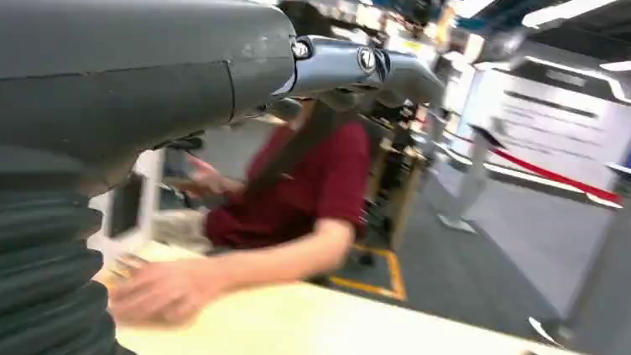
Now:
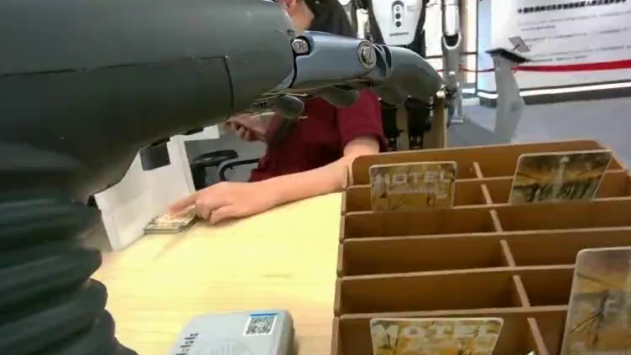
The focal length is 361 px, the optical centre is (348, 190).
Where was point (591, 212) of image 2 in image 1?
out of view
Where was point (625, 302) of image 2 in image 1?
out of view
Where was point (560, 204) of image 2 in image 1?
out of view
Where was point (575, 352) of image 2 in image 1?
out of view
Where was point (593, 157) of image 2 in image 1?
out of view
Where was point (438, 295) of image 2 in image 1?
out of view
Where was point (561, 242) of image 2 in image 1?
out of view
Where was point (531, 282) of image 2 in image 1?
out of view
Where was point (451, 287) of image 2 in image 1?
out of view
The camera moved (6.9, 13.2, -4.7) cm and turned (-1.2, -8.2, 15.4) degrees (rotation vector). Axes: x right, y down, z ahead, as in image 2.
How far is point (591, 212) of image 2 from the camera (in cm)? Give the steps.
Same point in image 1: out of view, so can't triangulate
Depth: about 21.2 cm
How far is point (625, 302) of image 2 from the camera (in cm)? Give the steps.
Same point in image 1: out of view, so can't triangulate
Depth: about 15.8 cm
